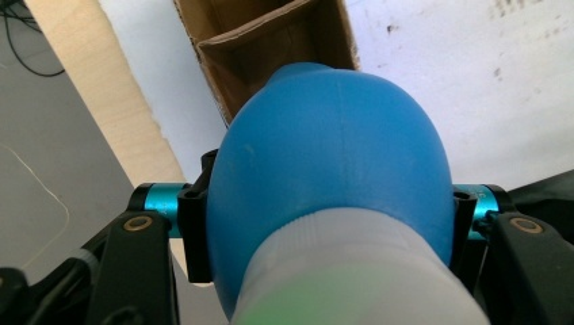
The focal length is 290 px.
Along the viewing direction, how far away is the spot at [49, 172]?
107.6 centimeters
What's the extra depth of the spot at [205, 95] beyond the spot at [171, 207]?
26.3 centimeters
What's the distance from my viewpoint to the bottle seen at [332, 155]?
6.8 centimeters
